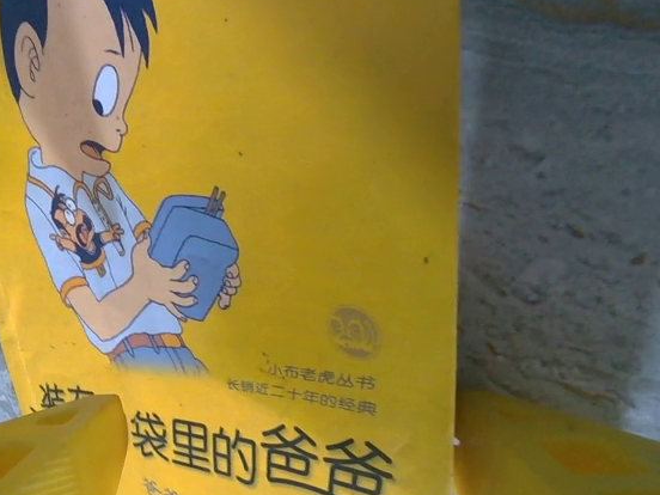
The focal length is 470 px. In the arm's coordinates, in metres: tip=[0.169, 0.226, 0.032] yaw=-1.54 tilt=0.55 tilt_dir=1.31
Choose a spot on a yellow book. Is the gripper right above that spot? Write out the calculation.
Yellow book: pixel (201, 145)
Going straight down, the gripper lands at: (293, 405)
Error right in the image ≈ -0.019 m
Error up in the image ≈ 0.053 m
Image right, in the arm's axes = (cos(yaw), sin(yaw)) = (cos(-1.54), sin(-1.54)) = (0.031, -1.000)
Image up, in the arm's axes = (-sin(yaw), cos(yaw)) = (1.000, 0.031)
Move = error right × image right + error up × image up = -0.019 × (0.031, -1.000) + 0.053 × (1.000, 0.031) = (0.052, 0.021) m
New position = tip + move = (0.169, 0.226) + (0.052, 0.021) = (0.221, 0.247) m
Distance to move = √(0.052² + 0.021²) = 0.056 m
Lined up (within 0.02 m)? 0.056 ≥ 0.02, so no
